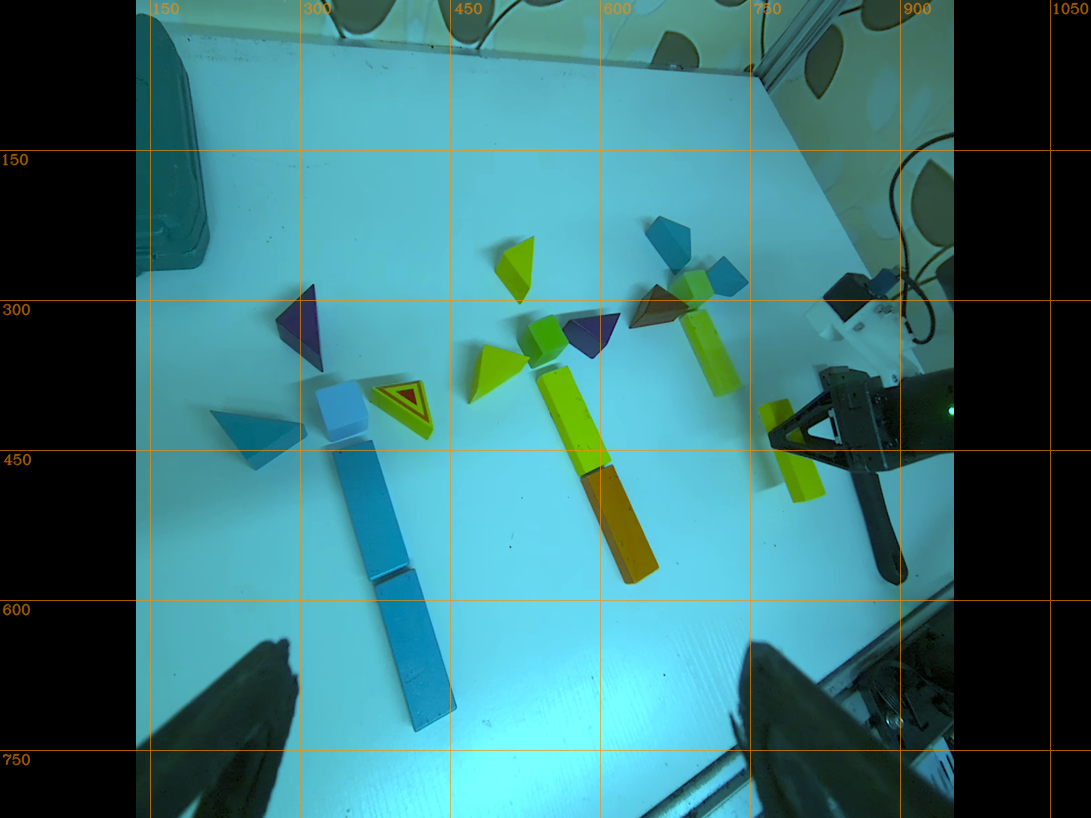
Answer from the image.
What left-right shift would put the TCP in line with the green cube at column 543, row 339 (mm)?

right 24

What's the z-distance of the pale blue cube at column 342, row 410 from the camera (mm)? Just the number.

324

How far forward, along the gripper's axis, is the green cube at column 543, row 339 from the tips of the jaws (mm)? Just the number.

319

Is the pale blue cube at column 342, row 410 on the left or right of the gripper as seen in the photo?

left

